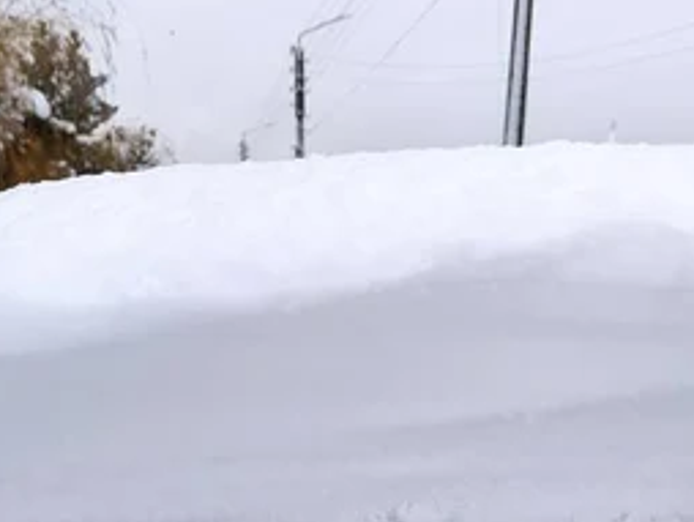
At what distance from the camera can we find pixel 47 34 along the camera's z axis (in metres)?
15.0

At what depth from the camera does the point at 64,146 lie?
501 inches

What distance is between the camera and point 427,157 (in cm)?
138

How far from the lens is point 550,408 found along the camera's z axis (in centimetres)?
105

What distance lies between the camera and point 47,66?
15.3 metres

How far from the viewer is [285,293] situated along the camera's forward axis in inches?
40.4

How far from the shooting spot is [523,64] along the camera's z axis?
54.0 ft

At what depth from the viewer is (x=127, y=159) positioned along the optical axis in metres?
21.6
